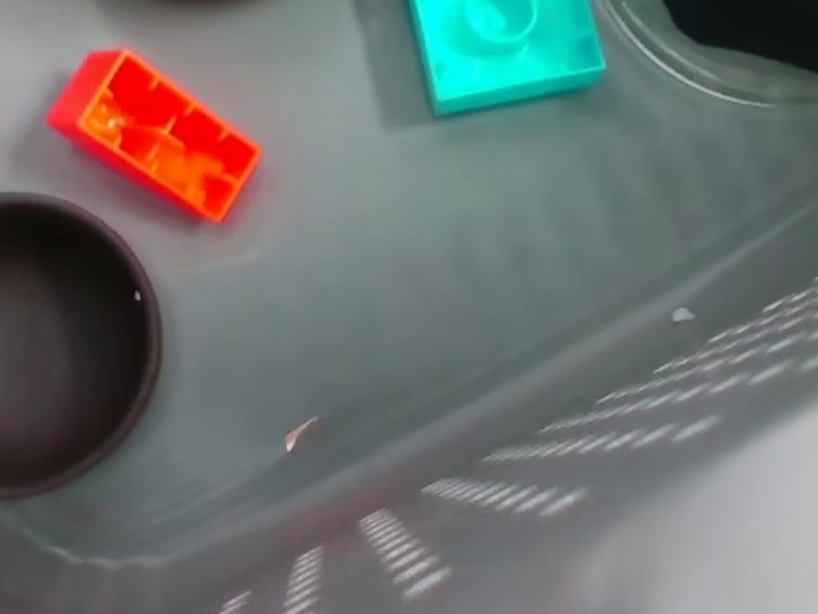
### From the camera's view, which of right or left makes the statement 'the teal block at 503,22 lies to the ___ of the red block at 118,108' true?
right

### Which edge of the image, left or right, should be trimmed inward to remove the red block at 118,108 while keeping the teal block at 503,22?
left

